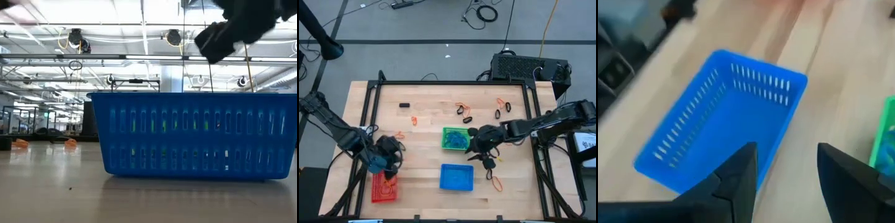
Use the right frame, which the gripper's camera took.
| straight-line distance pixel column 832, row 63 to the blue basket at column 722, row 119 | 16.6 centimeters |
| more distant: pixel column 697, row 172 or pixel column 877, row 59 | Pixel column 877, row 59 |
| depth to pixel column 832, row 63 | 31.1 centimeters |
| distance camera to the blue basket at column 722, row 119 | 28.7 centimeters |
